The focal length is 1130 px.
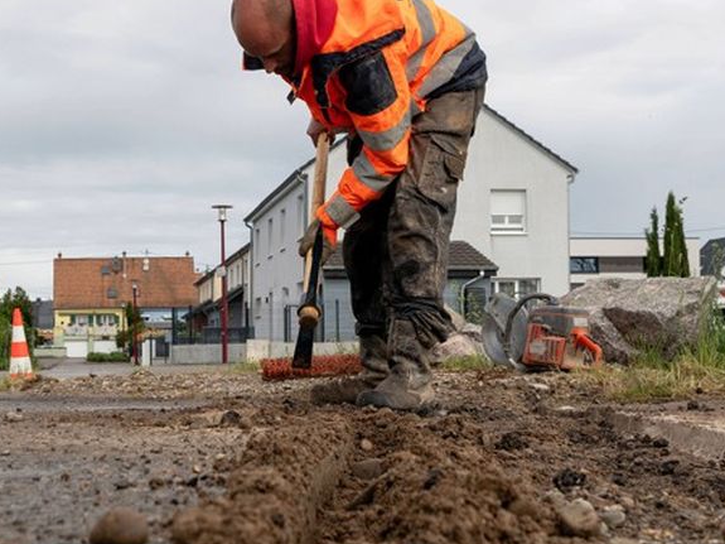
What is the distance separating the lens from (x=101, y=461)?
2.92 meters

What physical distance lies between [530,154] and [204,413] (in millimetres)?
31039

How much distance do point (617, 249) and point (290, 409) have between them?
6645cm

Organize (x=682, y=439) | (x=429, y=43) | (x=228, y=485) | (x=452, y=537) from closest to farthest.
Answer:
(x=452, y=537), (x=228, y=485), (x=682, y=439), (x=429, y=43)

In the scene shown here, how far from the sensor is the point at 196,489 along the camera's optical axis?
235 cm

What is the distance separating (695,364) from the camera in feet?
23.4

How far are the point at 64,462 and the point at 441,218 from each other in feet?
8.28

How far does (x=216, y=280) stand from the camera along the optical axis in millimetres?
68118

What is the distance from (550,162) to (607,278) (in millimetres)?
23435

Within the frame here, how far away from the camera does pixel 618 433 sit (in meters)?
4.50

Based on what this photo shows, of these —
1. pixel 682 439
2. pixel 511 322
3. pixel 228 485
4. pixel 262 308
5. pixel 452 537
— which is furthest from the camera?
pixel 262 308

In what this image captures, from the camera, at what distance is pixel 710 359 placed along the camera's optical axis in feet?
24.1

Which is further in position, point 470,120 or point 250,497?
point 470,120

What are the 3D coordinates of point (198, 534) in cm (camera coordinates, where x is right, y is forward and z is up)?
(-25, 170, -39)

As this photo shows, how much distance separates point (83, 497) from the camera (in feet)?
7.36

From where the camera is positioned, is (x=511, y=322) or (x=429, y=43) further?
(x=511, y=322)

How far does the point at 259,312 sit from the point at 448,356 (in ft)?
101

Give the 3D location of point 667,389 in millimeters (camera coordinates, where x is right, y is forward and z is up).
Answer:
(1635, 6111, -628)

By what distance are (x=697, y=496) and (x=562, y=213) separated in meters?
32.9

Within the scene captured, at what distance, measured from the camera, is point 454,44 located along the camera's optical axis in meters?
5.07

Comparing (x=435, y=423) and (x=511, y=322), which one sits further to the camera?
(x=511, y=322)

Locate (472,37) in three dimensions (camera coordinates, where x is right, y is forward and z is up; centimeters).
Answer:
(51, 525, 109)

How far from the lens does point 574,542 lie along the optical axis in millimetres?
2079
